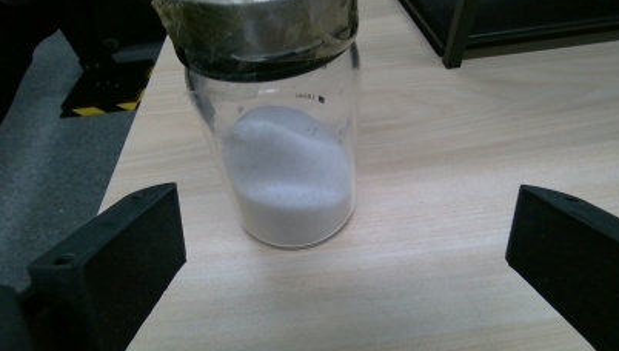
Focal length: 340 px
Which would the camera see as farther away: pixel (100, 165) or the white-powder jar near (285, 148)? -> pixel (100, 165)
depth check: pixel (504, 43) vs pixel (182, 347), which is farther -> pixel (504, 43)
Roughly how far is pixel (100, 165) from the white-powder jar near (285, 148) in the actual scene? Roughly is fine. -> roughly 1.30 m
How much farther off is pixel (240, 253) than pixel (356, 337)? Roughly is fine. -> roughly 0.04 m
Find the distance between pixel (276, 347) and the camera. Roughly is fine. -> roughly 0.16 m
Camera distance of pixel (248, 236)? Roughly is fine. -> roughly 0.20 m
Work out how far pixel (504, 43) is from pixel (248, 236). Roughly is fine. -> roughly 0.30 m
